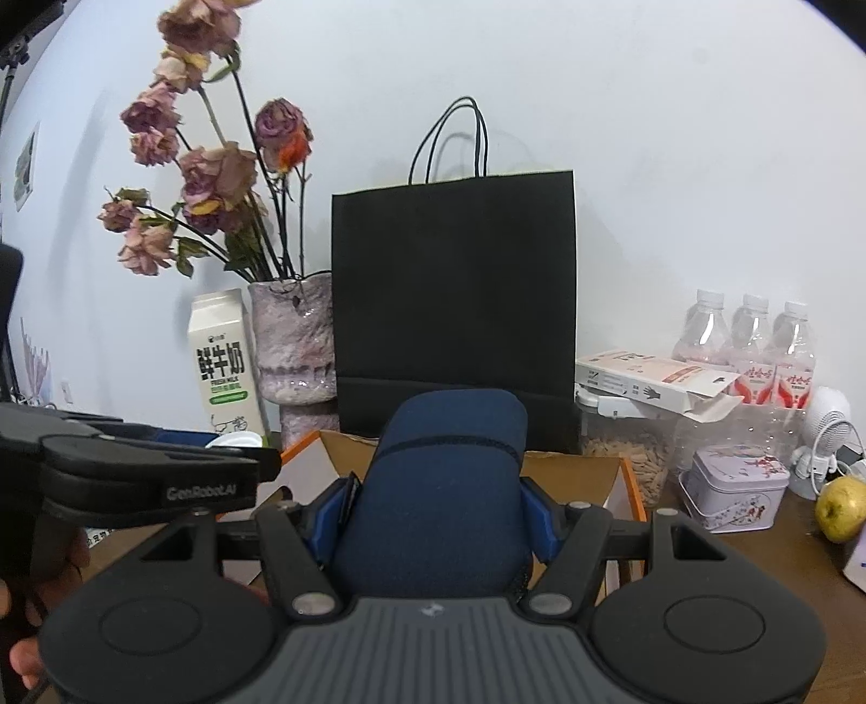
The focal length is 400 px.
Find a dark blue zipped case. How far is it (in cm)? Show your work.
Pixel: (441, 488)
Opposite edges: (358, 495), (521, 492)
Span in pixels = √((521 − 358)² + (495 − 492)²) = 163 px
True span ≈ 5.3 cm
Depth = focal length × true span ÷ span in pixels = 400 × 5.3 ÷ 163 = 13.0 cm
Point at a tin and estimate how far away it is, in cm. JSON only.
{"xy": [736, 488], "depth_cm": 29.7}
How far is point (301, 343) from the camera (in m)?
0.434
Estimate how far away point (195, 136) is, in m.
0.527
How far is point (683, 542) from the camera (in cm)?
7.4
